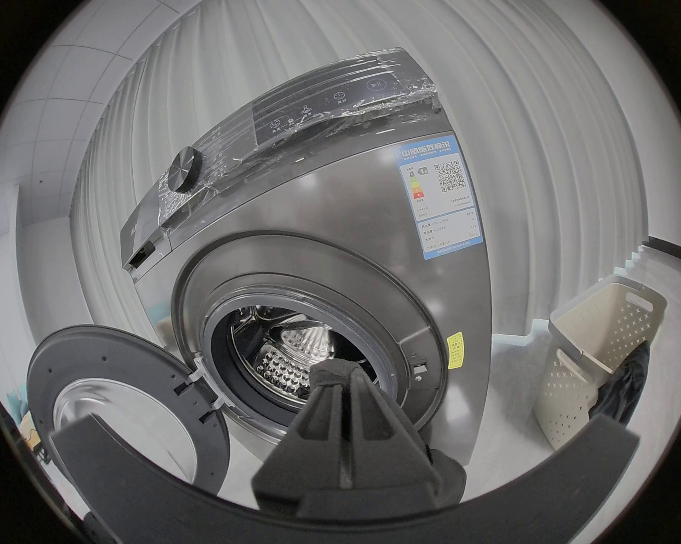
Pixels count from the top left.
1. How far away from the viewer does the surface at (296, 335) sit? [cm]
59 cm
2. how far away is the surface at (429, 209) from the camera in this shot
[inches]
6 in
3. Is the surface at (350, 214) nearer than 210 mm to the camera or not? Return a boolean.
true
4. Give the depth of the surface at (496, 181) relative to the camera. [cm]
48 cm
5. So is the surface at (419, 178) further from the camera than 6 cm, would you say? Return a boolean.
true
